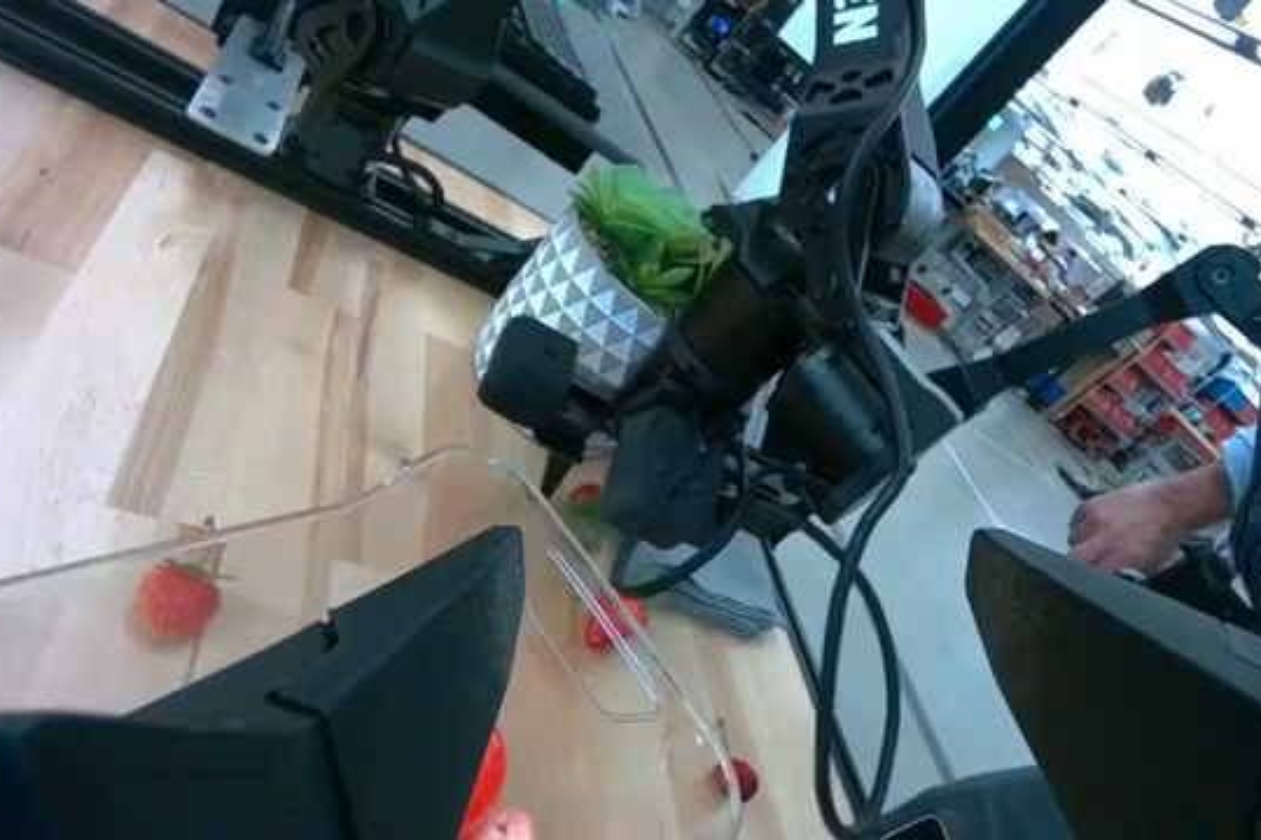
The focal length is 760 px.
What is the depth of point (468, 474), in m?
0.436
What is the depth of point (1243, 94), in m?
4.105
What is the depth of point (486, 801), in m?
0.270
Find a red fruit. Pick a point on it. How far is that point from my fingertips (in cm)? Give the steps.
Where the fingertips would meet: at (751, 560), depth: about 11.0 cm
Red fruit: at (178, 596), depth: about 27.7 cm
Ahead = object depth - fingertip depth = 27.7 - 11.0 = 16.7 cm
Right of the fingertips: about -19.6 cm
Down from the fingertips: about 4.3 cm
Distance = sqrt(ahead^2 + right^2 + down^2) = sqrt(16.7^2 + (-19.6)^2 + 4.3^2) = 26.1 cm
